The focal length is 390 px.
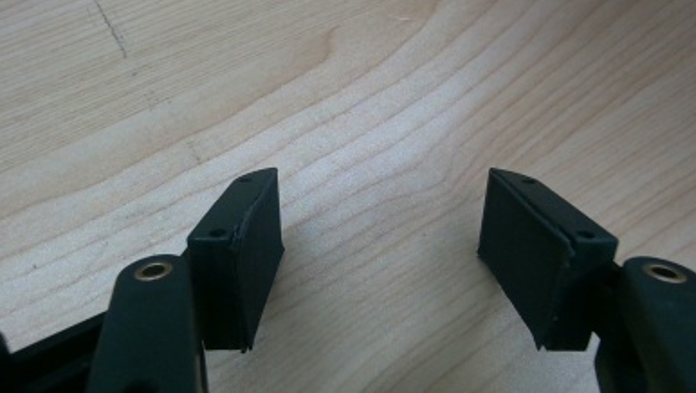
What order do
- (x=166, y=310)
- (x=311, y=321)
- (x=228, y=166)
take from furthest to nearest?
(x=228, y=166)
(x=311, y=321)
(x=166, y=310)

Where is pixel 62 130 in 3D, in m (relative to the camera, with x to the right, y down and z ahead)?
(-0.093, -0.022, 0.128)

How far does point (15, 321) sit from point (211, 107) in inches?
3.14

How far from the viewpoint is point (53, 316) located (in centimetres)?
10.0

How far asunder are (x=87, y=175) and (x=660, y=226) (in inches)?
6.72

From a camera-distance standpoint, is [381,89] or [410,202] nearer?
[410,202]

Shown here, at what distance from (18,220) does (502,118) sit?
15.1 centimetres

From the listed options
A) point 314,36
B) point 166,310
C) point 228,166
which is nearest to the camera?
point 166,310

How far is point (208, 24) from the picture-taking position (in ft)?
0.497

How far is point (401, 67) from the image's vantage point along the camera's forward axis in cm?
14.0

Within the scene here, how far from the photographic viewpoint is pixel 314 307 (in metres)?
0.101

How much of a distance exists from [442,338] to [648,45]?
0.137 metres

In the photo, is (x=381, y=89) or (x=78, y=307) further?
(x=381, y=89)

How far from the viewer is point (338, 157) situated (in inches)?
4.82

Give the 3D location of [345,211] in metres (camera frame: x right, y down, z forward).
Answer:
(-0.001, 0.004, 0.114)

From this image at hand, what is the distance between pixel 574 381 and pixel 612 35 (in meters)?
0.129

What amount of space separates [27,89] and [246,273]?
12.4 cm

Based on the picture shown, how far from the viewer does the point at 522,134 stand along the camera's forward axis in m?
0.126

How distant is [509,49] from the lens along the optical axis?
14.4 cm

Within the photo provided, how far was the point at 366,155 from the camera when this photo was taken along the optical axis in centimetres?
12.3

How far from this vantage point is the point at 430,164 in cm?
12.1

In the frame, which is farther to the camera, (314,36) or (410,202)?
(314,36)

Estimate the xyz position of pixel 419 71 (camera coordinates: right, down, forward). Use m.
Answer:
(0.026, -0.045, 0.139)
